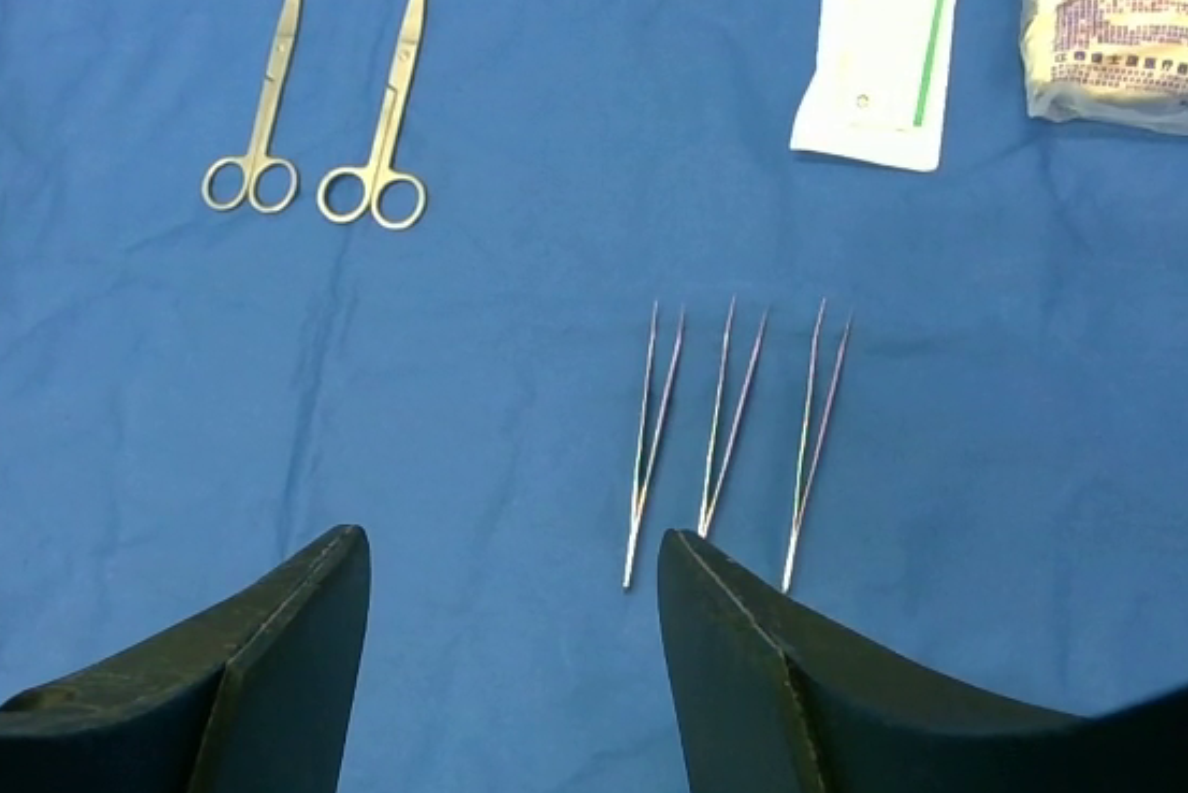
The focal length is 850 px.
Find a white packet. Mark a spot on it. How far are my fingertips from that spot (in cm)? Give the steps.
Where the fingertips would meet: at (496, 534), depth: about 14.9 cm
White packet: at (873, 106), depth: about 35.6 cm
Ahead = object depth - fingertip depth = 35.6 - 14.9 = 20.7 cm
Right of the fingertips: about 15.5 cm
Down from the fingertips: about -15.5 cm
Straight-line distance = sqrt(ahead^2 + right^2 + down^2) = sqrt(20.7^2 + 15.5^2 + (-15.5)^2) = 30.1 cm
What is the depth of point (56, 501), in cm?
40.5
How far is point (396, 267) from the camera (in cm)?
39.1
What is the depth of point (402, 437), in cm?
37.5
